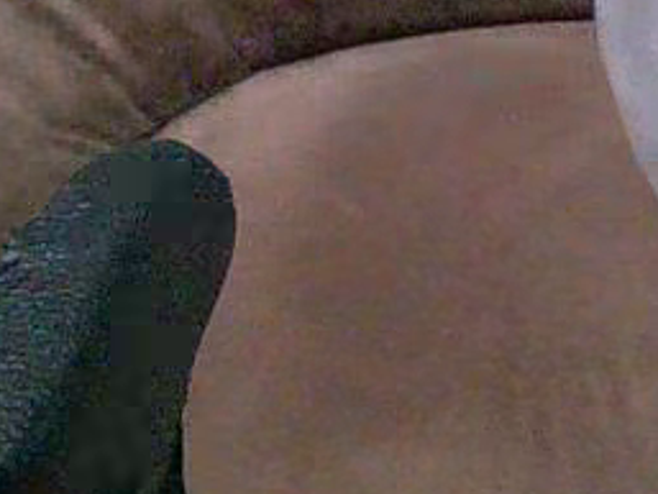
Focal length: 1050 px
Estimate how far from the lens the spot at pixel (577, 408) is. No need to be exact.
20 inches.

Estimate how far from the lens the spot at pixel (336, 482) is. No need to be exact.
21 inches.

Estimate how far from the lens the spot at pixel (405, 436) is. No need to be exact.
21 inches.

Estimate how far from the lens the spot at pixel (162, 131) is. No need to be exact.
30 inches.

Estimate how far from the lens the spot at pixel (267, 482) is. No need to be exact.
21 inches.

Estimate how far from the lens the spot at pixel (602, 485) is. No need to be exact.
19 inches.

